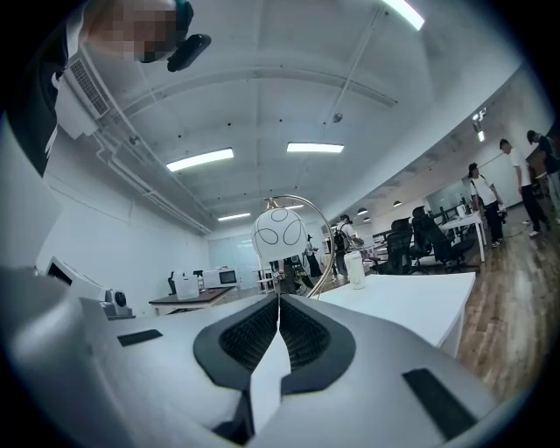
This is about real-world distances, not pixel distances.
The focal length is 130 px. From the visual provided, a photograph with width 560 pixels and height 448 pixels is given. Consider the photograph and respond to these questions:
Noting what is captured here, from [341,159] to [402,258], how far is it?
11.598ft

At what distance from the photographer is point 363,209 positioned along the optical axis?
4873mm

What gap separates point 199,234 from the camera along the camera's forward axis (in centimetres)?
492.5

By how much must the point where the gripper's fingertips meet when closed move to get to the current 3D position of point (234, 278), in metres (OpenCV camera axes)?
(-0.586, 0.605, 1.475)

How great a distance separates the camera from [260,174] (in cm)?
393.3

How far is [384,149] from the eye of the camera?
2.358 meters

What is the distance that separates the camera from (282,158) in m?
3.447

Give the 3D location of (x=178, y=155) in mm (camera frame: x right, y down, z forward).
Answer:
(-2342, -1654, 2356)

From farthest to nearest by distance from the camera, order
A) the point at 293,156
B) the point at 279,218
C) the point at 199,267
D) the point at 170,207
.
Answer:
the point at 199,267
the point at 293,156
the point at 170,207
the point at 279,218

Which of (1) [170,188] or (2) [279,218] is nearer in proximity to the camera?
(2) [279,218]

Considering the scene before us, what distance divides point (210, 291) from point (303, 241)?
5.353 ft

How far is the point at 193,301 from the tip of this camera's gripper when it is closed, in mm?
1386

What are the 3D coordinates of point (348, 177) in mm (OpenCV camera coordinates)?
(2150, -1605, 3802)

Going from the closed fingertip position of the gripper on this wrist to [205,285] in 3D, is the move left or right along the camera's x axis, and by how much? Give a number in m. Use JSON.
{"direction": "left", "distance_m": 1.065}

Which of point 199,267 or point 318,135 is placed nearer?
point 318,135

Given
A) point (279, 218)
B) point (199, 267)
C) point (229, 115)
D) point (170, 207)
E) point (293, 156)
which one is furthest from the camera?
point (199, 267)

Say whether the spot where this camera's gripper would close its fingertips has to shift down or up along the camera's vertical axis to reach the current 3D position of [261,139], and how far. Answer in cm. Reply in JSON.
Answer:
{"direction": "up", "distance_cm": 206.0}

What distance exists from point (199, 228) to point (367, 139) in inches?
238.79

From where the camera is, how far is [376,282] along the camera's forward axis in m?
0.591

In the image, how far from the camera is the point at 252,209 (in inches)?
222.49

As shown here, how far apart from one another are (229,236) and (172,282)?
2960 millimetres

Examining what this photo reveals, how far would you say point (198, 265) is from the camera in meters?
4.315

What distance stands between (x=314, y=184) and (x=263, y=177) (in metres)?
2.197

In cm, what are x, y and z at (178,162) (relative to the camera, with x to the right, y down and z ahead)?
(-169.1, -106.9, 171.2)

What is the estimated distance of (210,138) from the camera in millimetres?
2279

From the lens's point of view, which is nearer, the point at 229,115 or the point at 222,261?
the point at 229,115

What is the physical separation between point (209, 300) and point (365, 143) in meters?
4.474
